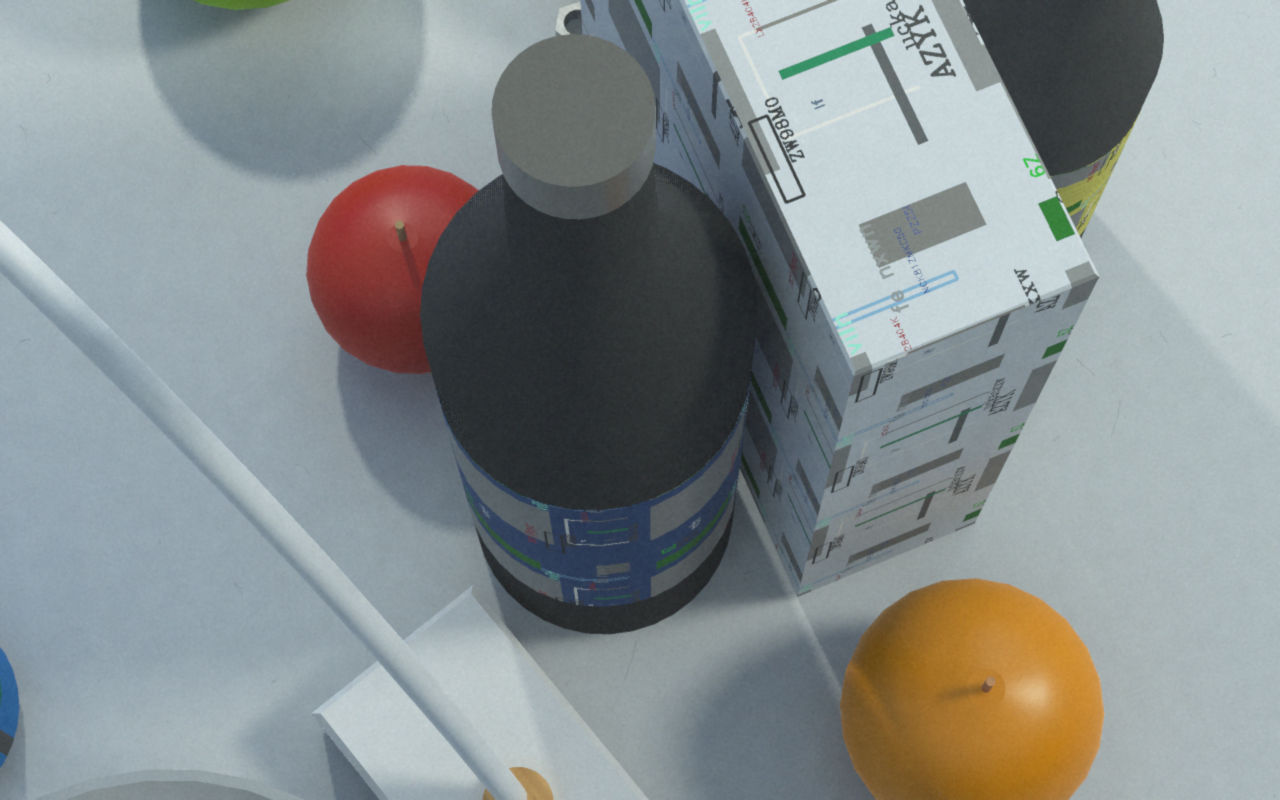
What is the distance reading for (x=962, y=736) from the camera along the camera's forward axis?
67.7 centimetres

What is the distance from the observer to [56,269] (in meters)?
0.783

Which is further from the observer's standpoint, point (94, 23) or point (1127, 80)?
point (94, 23)

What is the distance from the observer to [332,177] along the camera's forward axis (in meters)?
0.791

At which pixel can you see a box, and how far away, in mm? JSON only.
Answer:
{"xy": [867, 254], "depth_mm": 547}

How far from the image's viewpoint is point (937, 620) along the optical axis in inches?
27.18

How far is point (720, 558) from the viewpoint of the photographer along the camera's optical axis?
29.48 inches

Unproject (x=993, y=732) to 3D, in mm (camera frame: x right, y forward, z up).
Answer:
(92, 677, -87)

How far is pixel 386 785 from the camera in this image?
0.714 m

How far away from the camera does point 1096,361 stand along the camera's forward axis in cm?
77.3

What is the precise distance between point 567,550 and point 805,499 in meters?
0.064

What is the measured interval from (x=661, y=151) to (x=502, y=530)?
0.106 meters

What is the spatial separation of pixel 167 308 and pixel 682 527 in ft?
0.681

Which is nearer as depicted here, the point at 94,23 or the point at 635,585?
the point at 635,585

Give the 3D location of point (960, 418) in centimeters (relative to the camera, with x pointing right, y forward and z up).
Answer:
(7.7, 61.9, -0.4)

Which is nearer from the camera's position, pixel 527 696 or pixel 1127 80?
pixel 1127 80

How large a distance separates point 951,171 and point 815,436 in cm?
8.8

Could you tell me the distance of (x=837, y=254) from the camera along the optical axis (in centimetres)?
54.7
